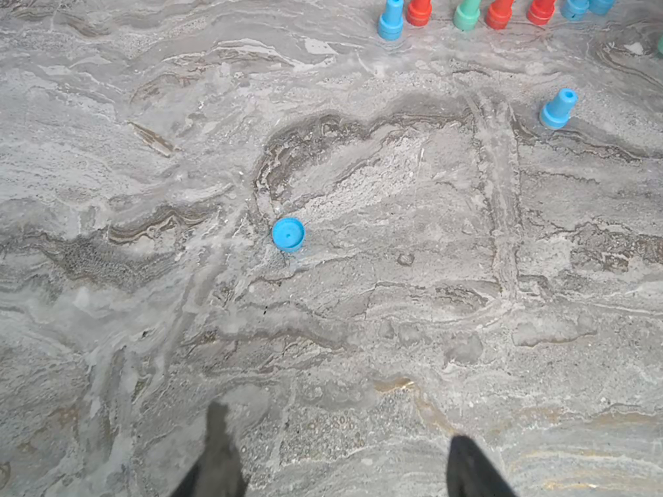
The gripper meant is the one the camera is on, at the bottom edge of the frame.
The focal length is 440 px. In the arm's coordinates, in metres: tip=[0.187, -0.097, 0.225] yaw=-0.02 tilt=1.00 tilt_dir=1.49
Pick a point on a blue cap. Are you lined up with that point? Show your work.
Blue cap: pixel (289, 230)
Going straight down, the gripper lands at: (314, 477)
Error right in the picture ≈ -0.023 m
Error up in the picture ≈ 0.162 m
Picture right, in the arm's axes = (cos(yaw), sin(yaw)) = (cos(-0.02), sin(-0.02)) = (1.000, -0.020)
Picture up, in the arm's axes = (-sin(yaw), cos(yaw)) = (0.020, 1.000)
Move = error right × picture right + error up × picture up = -0.023 × (1.000, -0.020) + 0.162 × (0.020, 1.000) = (-0.020, 0.162) m
Goal = tip + move = (0.187, -0.097) + (-0.020, 0.162) = (0.167, 0.065) m
Length of the move = √((-0.020)² + 0.162²) = 0.163 m
Lined up (within 0.02 m)? 0.163 ≥ 0.02, so no
